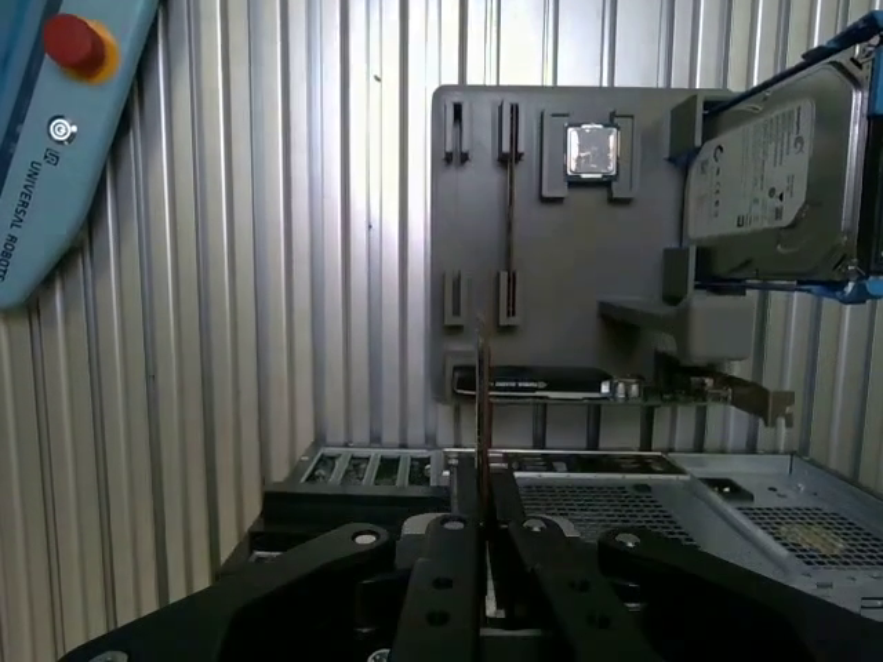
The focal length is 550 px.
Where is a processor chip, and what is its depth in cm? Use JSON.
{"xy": [593, 144], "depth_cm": 35.1}
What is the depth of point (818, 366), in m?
0.39
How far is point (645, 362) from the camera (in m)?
0.38
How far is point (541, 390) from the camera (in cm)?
30.8
